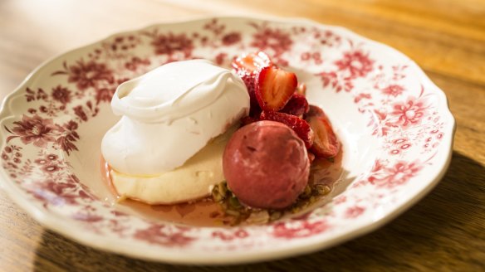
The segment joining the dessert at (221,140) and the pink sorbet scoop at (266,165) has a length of 5cm.
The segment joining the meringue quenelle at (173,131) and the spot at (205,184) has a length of 4cm.
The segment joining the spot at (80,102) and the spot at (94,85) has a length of 2cm.
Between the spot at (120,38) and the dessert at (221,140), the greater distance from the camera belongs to the spot at (120,38).
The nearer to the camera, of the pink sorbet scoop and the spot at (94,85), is the pink sorbet scoop.
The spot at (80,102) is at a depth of 47cm.
